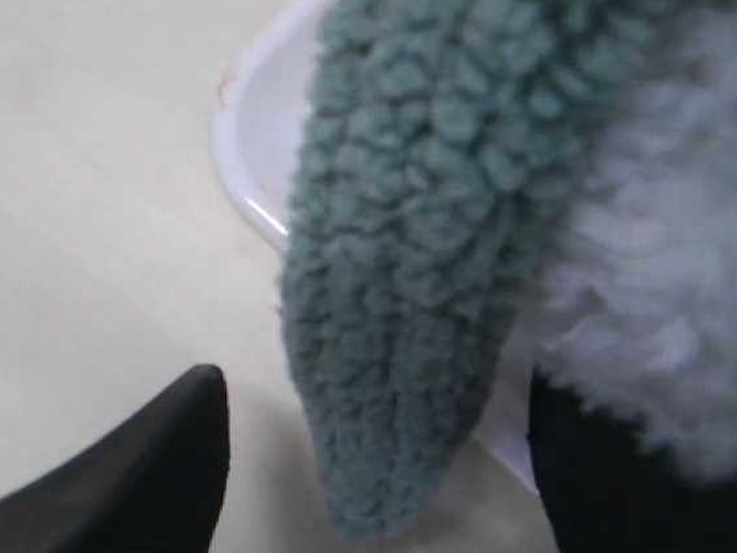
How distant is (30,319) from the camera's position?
0.563 feet

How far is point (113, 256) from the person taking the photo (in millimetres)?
172

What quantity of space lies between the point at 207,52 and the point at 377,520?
134mm

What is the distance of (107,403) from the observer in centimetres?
16.3

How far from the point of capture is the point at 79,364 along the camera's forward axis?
0.167m

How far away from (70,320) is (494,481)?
0.113 m

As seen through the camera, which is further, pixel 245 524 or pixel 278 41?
pixel 278 41

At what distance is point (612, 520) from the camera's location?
0.287ft

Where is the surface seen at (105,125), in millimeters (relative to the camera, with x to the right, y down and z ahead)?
(-74, -43, 182)

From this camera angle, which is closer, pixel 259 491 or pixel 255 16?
pixel 259 491

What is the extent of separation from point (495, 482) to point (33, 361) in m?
0.119

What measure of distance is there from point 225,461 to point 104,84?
12.3 centimetres

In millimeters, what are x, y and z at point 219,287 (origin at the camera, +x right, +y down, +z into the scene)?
(-38, 3, 166)

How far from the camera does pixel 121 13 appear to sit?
7.46 inches

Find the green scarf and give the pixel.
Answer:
[395,294]

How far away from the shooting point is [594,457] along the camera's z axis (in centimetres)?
9.3

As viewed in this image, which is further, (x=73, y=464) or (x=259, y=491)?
(x=259, y=491)

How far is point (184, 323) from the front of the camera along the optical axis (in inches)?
6.50
